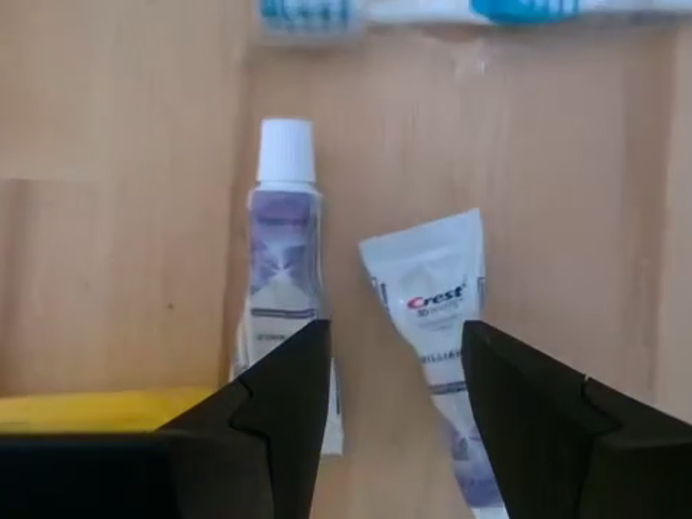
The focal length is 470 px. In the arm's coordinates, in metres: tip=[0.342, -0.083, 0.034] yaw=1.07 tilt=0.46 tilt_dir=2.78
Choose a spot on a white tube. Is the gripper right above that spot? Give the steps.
White tube: at (426, 260)
Where the gripper would land: (398, 339)
Error right in the picture ~ 0.007 m
Error up in the picture ~ 0.022 m
Picture right, in the arm's axes = (cos(yaw), sin(yaw)) = (cos(1.07), sin(1.07)) = (0.480, 0.877)
Picture up, in the arm's axes = (-sin(yaw), cos(yaw)) = (-0.877, 0.480)
Move = error right * picture right + error up * picture up = 0.007 * (0.480, 0.877) + 0.022 * (-0.877, 0.480) = (-0.016, 0.017) m
Target = tip + move = (0.342, -0.083) + (-0.016, 0.017) = (0.326, -0.066) m
Length of the move = sqrt((-0.016)**2 + 0.017**2) = 0.023 m
Lined up (within 0.02 m)? 0.023 >= 0.02, so no
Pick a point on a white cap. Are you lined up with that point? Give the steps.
White cap: at (287, 149)
Where the gripper would land: (398, 339)
Error right in the picture ~ -0.032 m
Error up in the picture ~ 0.053 m
Picture right, in the arm's axes = (cos(yaw), sin(yaw)) = (cos(1.07), sin(1.07)) = (0.480, 0.877)
Picture up, in the arm's axes = (-sin(yaw), cos(yaw)) = (-0.877, 0.480)
Move = error right * picture right + error up * picture up = -0.032 * (0.480, 0.877) + 0.053 * (-0.877, 0.480) = (-0.062, -0.003) m
Target = tip + move = (0.342, -0.083) + (-0.062, -0.003) = (0.280, -0.086) m
Length of the move = sqrt((-0.062)**2 + (-0.003)**2) = 0.062 m
Lined up (within 0.02 m)? 0.062 >= 0.02, so no
